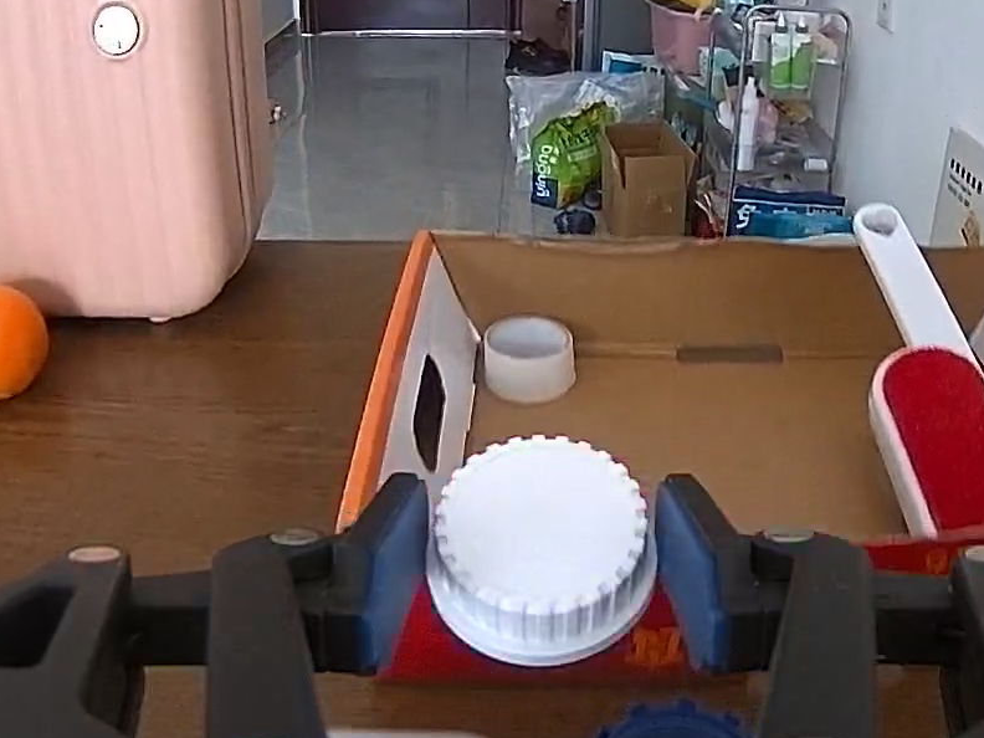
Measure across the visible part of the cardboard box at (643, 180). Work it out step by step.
Actual size ≈ 22.8 cm
Opposite edges: (603, 180), (691, 180)
Apparent size = 691 − 603 = 88 px
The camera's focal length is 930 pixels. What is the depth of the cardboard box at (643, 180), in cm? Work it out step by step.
Distance = focal length × actual size ÷ apparent size = 930 × 22.8 ÷ 88 = 241.0 cm
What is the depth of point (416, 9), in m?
4.678
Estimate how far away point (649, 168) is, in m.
2.289
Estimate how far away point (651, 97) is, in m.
2.699
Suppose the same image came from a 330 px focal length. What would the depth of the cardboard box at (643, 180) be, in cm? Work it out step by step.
Distance = focal length × actual size ÷ apparent size = 330 × 22.8 ÷ 88 = 85.5 cm
